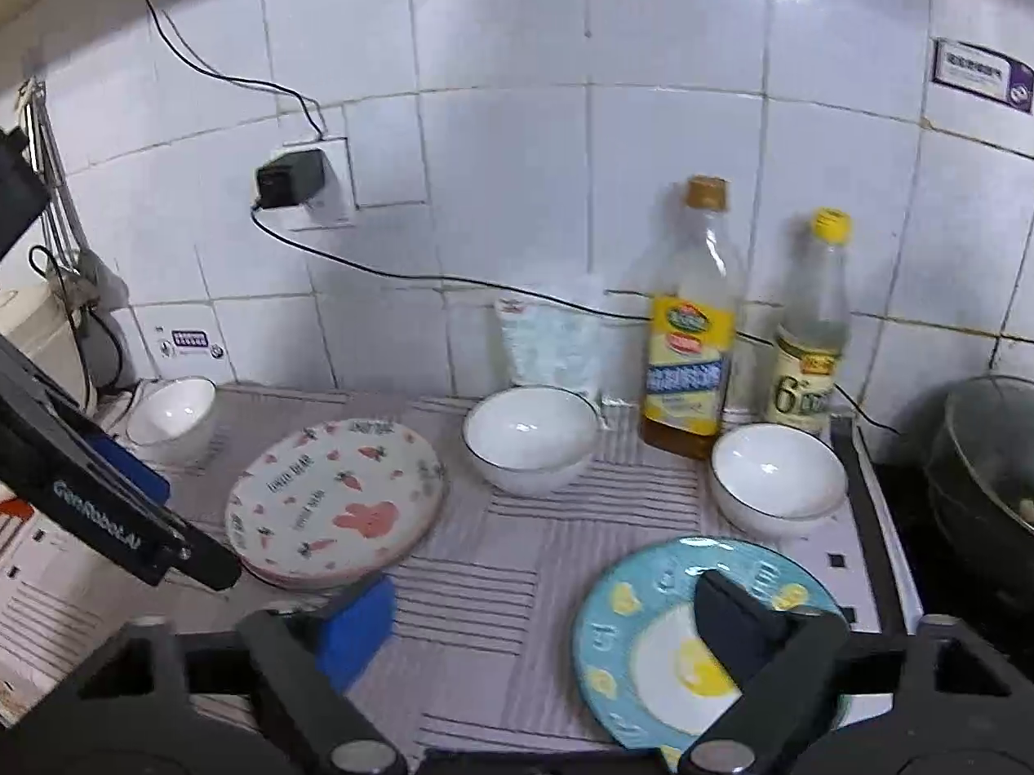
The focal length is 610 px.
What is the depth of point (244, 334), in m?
0.666
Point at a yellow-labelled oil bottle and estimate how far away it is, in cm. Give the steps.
Pixel: (697, 300)
Edge pixels: (652, 309), (737, 323)
Size in pixels = √((737 - 652)² + (323 - 309)²) = 86 px
True size ≈ 7.3 cm
Distance = focal length · true size / size in pixels = 610 · 7.3 / 86 = 51.8 cm
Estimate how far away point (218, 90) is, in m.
0.472
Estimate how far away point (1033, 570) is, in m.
0.355
